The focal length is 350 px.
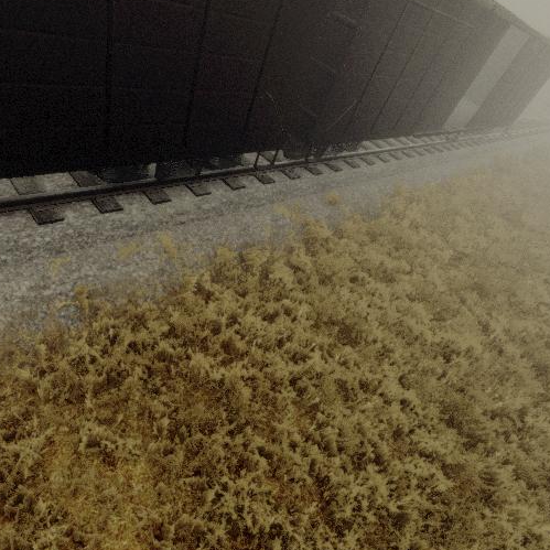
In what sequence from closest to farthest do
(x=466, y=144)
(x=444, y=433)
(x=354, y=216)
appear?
(x=444, y=433), (x=354, y=216), (x=466, y=144)

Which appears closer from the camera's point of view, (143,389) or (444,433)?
(143,389)

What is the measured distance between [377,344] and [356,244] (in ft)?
10.5

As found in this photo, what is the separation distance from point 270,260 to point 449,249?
228 inches

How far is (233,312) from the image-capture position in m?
6.14

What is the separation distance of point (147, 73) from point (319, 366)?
4938 millimetres

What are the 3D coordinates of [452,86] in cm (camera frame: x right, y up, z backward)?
(557, 598, -1187)

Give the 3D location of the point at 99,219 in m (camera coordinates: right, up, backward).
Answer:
(-3.09, 0.96, -5.98)

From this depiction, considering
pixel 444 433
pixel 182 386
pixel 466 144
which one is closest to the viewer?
pixel 182 386

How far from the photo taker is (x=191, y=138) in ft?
19.4

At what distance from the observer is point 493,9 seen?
10.2 metres

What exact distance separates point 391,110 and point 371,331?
6.60 meters

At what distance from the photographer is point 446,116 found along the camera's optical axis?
1334 centimetres

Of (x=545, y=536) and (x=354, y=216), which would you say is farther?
(x=354, y=216)

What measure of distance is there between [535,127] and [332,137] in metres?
32.8

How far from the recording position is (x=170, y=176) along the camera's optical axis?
728 centimetres

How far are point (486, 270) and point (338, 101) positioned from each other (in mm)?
6300

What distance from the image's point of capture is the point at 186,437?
444 centimetres

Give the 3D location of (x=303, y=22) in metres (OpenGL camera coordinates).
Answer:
(0.44, 4.17, -5.99)

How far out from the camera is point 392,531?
185 inches

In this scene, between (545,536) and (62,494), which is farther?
(545,536)

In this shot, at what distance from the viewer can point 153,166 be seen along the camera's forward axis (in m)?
7.77

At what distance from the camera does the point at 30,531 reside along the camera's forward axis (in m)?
3.12
